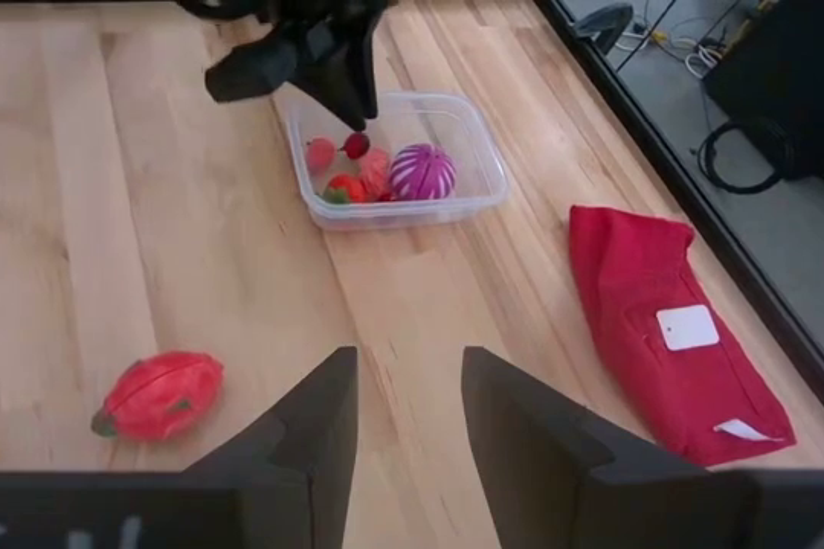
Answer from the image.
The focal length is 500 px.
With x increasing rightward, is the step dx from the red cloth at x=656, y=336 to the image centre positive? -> No.
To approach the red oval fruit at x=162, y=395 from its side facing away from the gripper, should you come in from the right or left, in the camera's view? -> Left.
